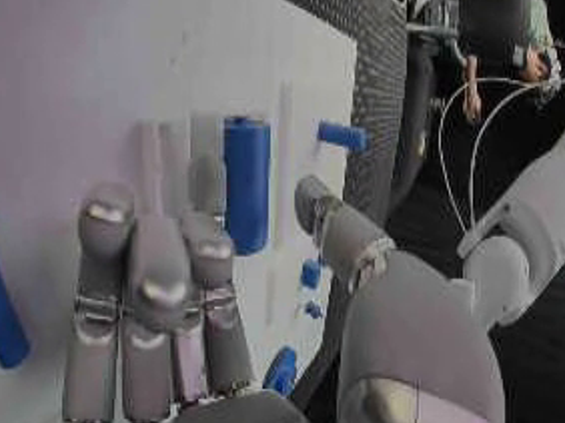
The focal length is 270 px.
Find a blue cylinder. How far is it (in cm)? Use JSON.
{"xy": [247, 139], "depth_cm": 13.4}
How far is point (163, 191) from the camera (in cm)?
13.3
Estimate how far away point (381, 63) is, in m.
0.381
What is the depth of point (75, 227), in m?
0.103
